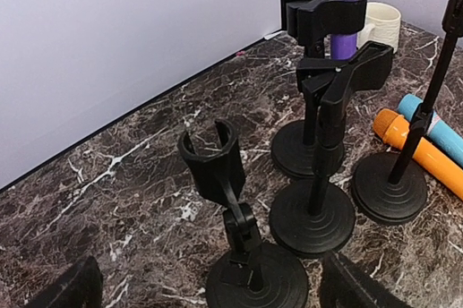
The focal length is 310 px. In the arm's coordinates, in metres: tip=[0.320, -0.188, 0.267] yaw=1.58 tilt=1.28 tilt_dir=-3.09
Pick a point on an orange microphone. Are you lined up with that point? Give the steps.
Orange microphone: at (391, 126)
Going straight down, the gripper lands: below the picture
Offset right in the picture ≈ 0.232 m
Offset up in the picture ≈ 0.239 m
Picture right, in the arm's axes = (cos(yaw), sin(yaw)) = (cos(1.58), sin(1.58)) = (-0.009, 1.000)
Picture up, in the arm's axes = (-sin(yaw), cos(yaw)) = (-1.000, -0.009)
Move = offset right × picture right + offset up × picture up = 0.232 × (-0.009, 1.000) + 0.239 × (-1.000, -0.009) = (-0.241, 0.230) m
Goal = tip + move = (0.320, -0.188) + (-0.241, 0.230) = (0.079, 0.042) m
Length of the move = √((-0.241)² + 0.230²) = 0.333 m
Lined up (within 0.02 m)? 0.333 ≥ 0.02, so no
